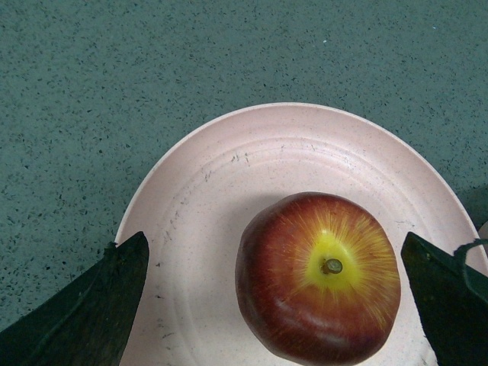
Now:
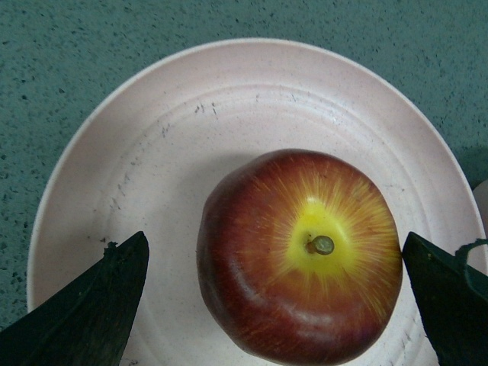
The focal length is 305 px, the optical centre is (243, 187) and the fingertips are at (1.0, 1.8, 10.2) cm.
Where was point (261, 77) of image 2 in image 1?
[286, 131]
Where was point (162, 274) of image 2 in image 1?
[204, 295]
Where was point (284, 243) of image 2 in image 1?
[304, 264]
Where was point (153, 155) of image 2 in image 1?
[198, 196]
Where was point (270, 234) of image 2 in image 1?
[293, 257]
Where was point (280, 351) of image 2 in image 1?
[302, 348]
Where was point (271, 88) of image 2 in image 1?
[294, 140]
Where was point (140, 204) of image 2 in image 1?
[187, 236]
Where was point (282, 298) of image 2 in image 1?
[302, 305]
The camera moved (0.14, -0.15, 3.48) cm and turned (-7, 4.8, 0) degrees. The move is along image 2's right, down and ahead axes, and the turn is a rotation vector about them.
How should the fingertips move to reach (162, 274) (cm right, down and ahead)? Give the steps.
Match in image 1: (204, 295)
Lens distortion: small
Corrected for the turn = (204, 295) rotated by (7, -4.8, 0) degrees = (179, 256)
Shift in y = 256 − 274 = -18 px
Pixels from centre = 256 − 187 = 69 px
Depth = (focal length × move down − pixels from centre × move ahead) ÷ shift = (305 × (-0.15) − 69 × 3.48) ÷ (-18) = (-45.75 − 240.12) ÷ (-18) = -285.87 ÷ (-18) = 15.9 cm
Right of the camera = (x − centre x) × depth ÷ focal length = (162 − 243) × 15.9 ÷ 305 = -4.2 cm
Down from the camera = (y − centre y) × depth ÷ focal length = (274 − 187) × 15.9 ÷ 305 = 4.5 cm
From the fingertips = (right, down, depth) − fingertips = (-4.2, 4.5, 15.9) − (1.0, 1.8, 10.2) = (-5.2, 2.7, 5.7) cm
Between the fingers? no
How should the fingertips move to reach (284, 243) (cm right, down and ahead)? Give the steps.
Match in image 1: (304, 264)
Lens distortion: small
Corrected for the turn = (304, 264) rotated by (7, -4.8, 0) degrees = (277, 225)
Shift in y = 225 − 243 = -18 px
Pixels from centre = 225 − 187 = 38 px
Depth = (focal length × move down − pixels from centre × move ahead) ÷ shift = (305 × (-0.15) − 38 × 3.48) ÷ (-18) = (-45.75 − 132.24) ÷ (-18) = -177.99 ÷ (-18) = 9.9 cm
Right of the camera = (x − centre x) × depth ÷ focal length = (284 − 243) × 9.9 ÷ 305 = 1.3 cm
Down from the camera = (y − centre y) × depth ÷ focal length = (243 − 187) × 9.9 ÷ 305 = 1.8 cm
From the fingertips = (right, down, depth) − fingertips = (1.3, 1.8, 9.9) − (1.0, 1.8, 10.2) = (0.3, 0.0, -0.3) cm
Between the fingers? yes
